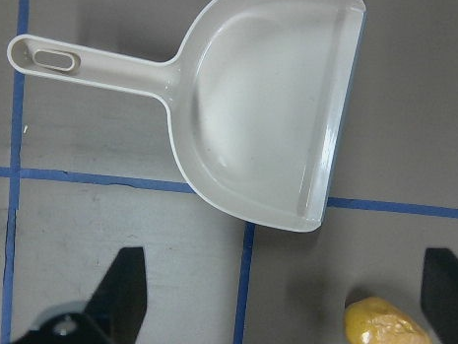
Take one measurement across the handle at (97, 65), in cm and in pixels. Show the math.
Actual size ≈ 13.8 cm
Endpoints: (8, 46), (176, 83)
Size in the image = √((176 - 8)² + (83 - 46)²) = 172 px
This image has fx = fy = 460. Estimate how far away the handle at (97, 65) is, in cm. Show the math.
Depth = focal length · actual size / size in the image = 460 · 13.8 / 172 = 36.9 cm
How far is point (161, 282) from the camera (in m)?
0.472
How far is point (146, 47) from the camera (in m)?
0.454
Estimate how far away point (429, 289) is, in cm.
14.0
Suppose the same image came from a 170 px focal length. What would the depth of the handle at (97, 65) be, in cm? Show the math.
Depth = focal length · actual size / size in the image = 170 · 13.8 / 172 = 13.6 cm
